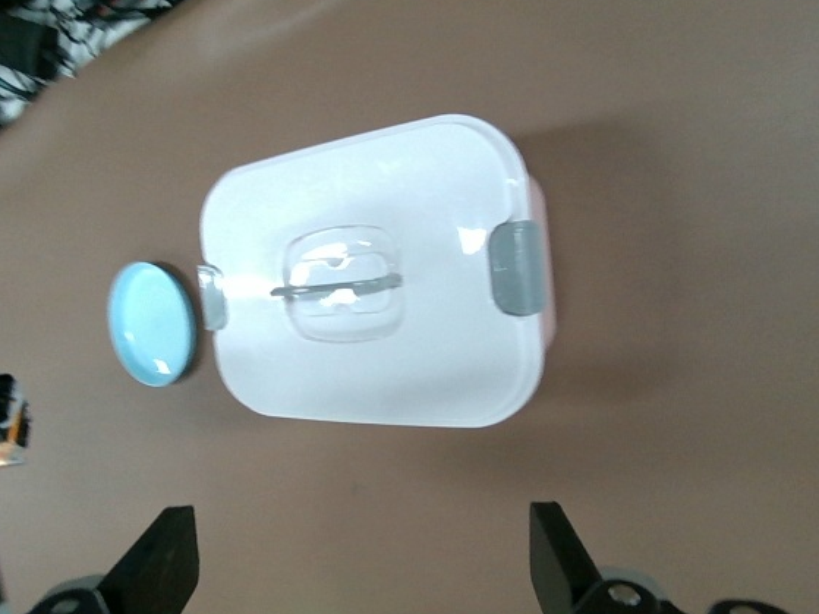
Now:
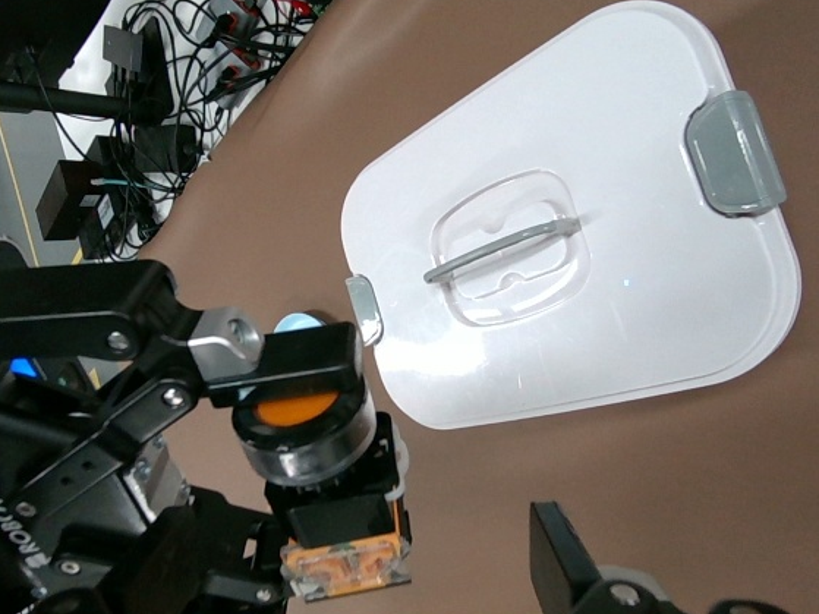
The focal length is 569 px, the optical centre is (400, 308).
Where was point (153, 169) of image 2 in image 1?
[1, 62]
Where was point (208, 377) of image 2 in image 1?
moved
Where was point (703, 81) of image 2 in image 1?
[509, 204]
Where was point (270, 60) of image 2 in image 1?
out of view
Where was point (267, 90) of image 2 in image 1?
[150, 28]
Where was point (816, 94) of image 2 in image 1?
[600, 210]
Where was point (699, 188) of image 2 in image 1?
[489, 285]
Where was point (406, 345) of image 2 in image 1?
[246, 337]
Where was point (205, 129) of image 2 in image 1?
[73, 39]
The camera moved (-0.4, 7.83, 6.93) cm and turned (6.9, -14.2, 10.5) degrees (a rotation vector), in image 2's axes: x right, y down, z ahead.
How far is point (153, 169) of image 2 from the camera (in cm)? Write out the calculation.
In image 1: (1, 62)
Lens distortion: small
With the camera's turn undone = (1, 62) rotated by (-6.9, 14.2, -10.5) degrees = (167, 217)
Parallax in y = 217 - 169 = 48 px
Pixels from centre = 217 - 308 = -91 px
Depth = (focal length · move down - pixels from centre · move ahead) / parallax = (569 · 7.83 - (-91) · 6.93) / 48 = (4455.27 - (-630.63)) / 48 = 5085.9 / 48 = 106.0 cm
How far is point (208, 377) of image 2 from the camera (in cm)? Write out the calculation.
In image 1: it moved, so can't triangulate
Depth ≈ 20.1 cm
